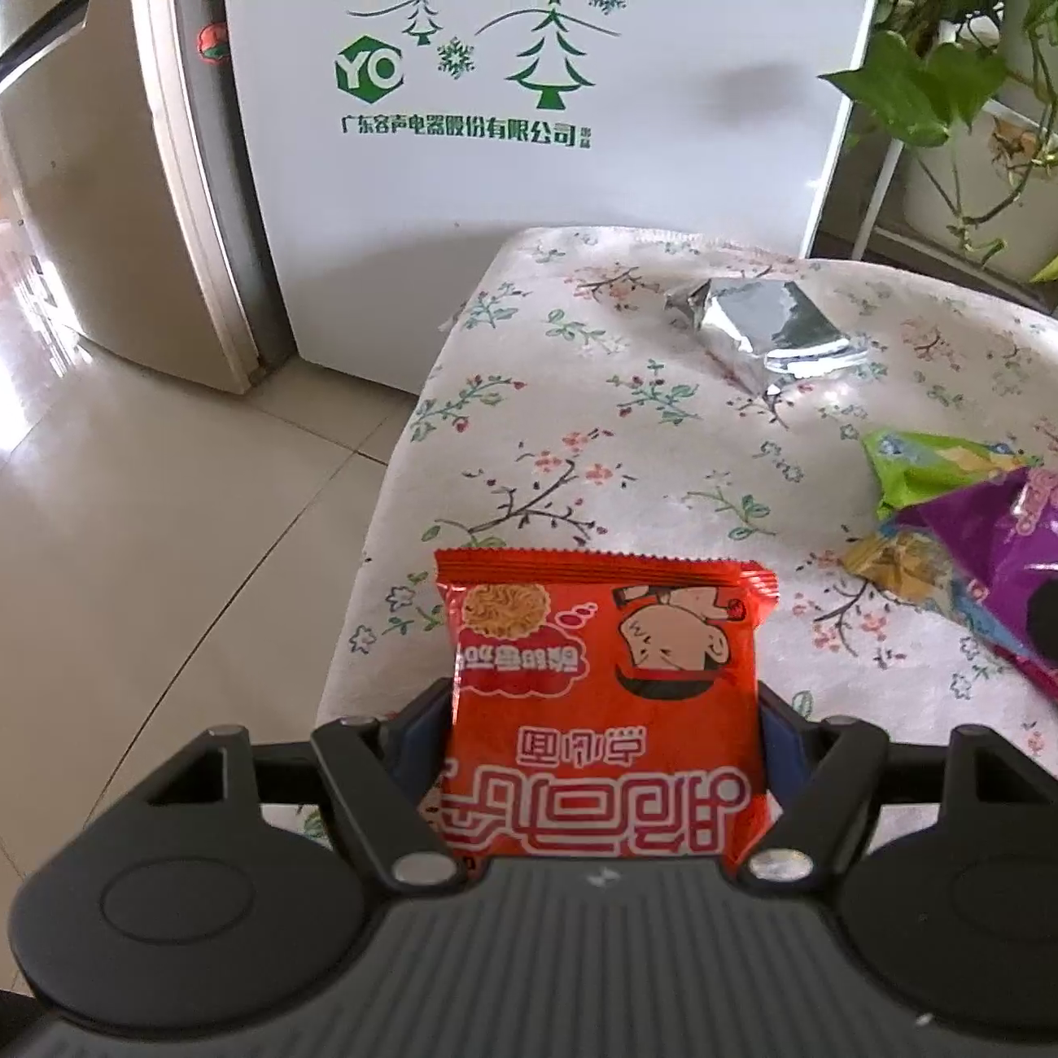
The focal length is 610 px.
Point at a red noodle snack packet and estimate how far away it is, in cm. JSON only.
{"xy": [602, 701], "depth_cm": 12.9}
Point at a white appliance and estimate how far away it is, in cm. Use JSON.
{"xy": [545, 163], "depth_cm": 36.2}
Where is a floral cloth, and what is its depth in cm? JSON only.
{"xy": [610, 424], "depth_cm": 24.4}
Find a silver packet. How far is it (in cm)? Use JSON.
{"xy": [773, 334], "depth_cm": 25.9}
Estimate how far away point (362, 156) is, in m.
0.398
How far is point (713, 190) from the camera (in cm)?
34.2
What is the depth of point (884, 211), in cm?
52.4
